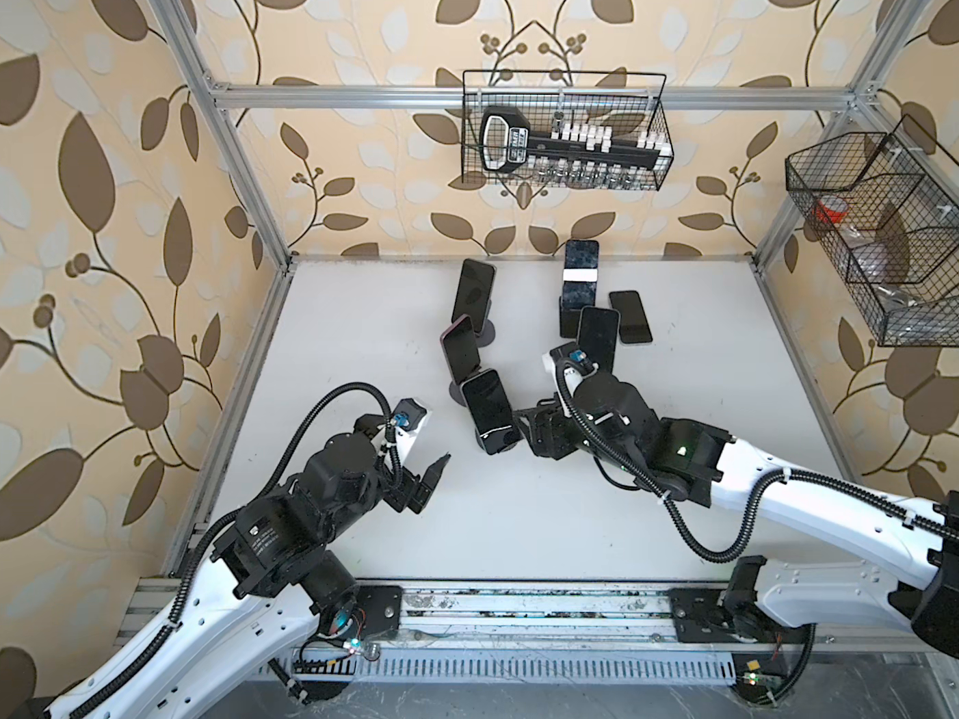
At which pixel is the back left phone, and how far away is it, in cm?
(475, 282), 100.1 cm
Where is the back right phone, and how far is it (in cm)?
(581, 258), 103.0 cm
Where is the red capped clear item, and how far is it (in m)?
(831, 208), 0.893 m
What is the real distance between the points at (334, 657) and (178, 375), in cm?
53.5
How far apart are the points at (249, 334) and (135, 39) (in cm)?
60.0
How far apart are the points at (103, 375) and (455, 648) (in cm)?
64.0
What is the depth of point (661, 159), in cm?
85.2
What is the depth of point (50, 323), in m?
0.627
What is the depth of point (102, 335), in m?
0.714
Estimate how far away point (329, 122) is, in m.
0.998
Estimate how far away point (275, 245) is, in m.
1.219
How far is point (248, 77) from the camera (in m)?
0.933
